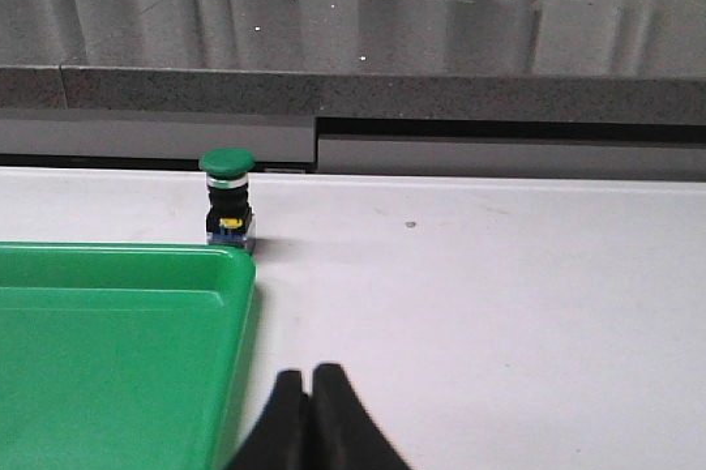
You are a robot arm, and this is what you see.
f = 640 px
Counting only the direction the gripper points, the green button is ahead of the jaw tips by 33cm.
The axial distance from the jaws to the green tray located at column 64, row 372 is 22cm.
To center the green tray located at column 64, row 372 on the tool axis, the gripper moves 14cm left and 13cm down.
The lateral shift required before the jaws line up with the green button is 5cm left.
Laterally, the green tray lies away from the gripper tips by 14cm left.
